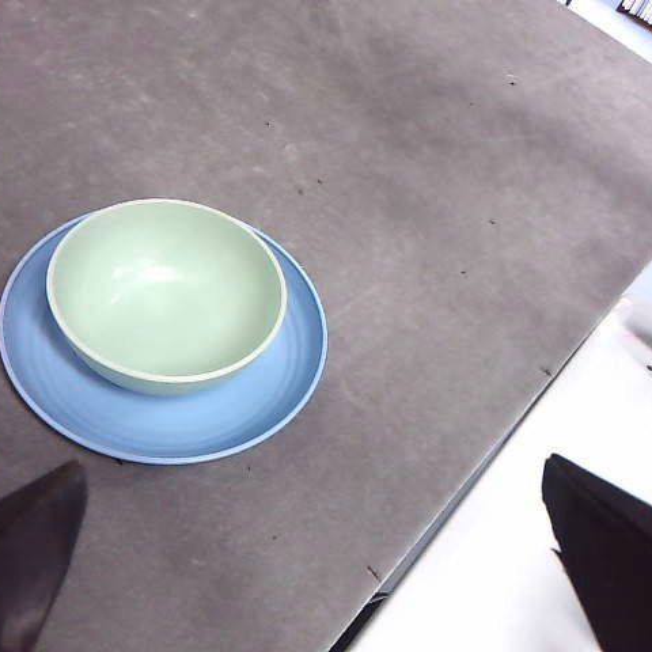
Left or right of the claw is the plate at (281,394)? left
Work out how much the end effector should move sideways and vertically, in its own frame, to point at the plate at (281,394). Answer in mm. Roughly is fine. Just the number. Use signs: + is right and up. -24, -111
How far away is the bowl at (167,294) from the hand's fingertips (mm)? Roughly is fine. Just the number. 329
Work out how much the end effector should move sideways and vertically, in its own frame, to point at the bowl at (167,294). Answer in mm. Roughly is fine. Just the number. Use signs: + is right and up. -105, -58
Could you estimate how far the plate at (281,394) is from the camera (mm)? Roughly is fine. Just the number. 402
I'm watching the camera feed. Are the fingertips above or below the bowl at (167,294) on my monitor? below
